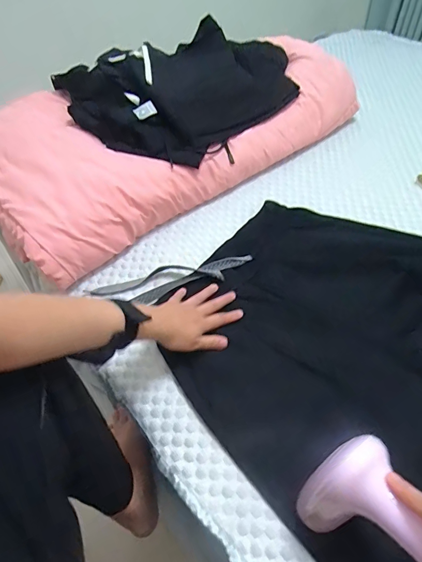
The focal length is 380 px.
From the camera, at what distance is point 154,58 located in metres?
0.89

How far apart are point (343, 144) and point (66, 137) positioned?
64.3cm

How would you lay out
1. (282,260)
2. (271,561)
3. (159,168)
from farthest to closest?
1. (159,168)
2. (282,260)
3. (271,561)

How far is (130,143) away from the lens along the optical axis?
73.6 centimetres

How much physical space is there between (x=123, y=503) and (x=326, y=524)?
285 mm

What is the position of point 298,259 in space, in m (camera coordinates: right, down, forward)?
(0.145, -0.036, 0.637)

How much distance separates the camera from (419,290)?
0.59 meters

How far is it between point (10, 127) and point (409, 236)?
33.65 inches

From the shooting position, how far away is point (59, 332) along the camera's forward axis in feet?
1.20

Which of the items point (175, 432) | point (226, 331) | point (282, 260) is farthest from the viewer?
point (282, 260)

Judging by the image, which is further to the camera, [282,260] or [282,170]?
[282,170]

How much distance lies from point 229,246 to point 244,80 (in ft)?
1.38

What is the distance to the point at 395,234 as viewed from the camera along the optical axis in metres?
0.70

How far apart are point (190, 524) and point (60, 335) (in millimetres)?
882

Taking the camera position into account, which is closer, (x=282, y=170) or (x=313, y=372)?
(x=313, y=372)

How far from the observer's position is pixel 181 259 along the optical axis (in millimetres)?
696

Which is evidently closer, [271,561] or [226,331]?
[271,561]

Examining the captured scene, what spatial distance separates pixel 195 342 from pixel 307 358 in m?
0.16

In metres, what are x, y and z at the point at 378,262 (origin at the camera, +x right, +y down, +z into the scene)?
(0.273, -0.030, 0.622)

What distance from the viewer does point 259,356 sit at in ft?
1.81

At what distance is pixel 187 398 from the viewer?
1.745 ft

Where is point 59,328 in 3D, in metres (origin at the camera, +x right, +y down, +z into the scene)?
(-0.144, 0.046, 0.364)

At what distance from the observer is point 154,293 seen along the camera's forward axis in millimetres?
651
